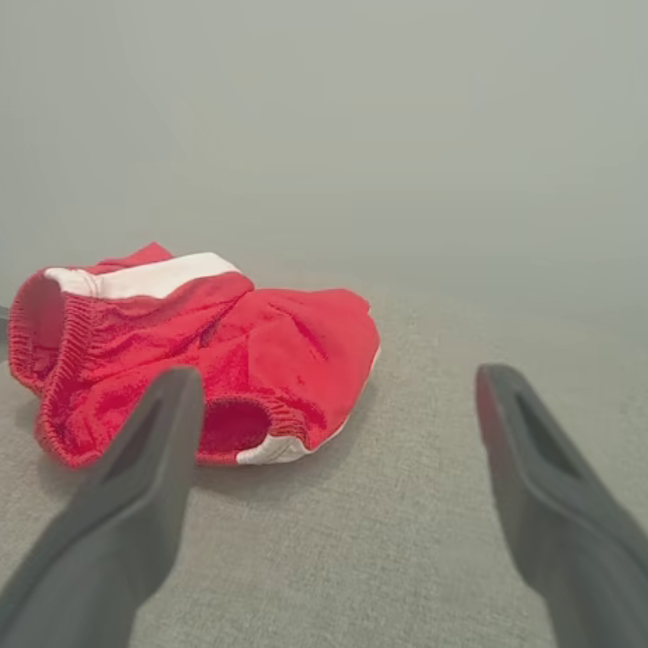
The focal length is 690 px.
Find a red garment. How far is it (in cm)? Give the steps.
Pixel: (122, 319)
Edges: (10, 356), (376, 353)
Size in pixels = √((376 − 10)² + (356 − 353)²) = 366 px
Physical size ≈ 17.5 cm
Distance = focal length × physical size ÷ size in pixels = 690 × 17.5 ÷ 366 = 33.0 cm
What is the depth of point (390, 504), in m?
0.297
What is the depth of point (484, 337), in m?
0.465
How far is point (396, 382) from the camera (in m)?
0.391
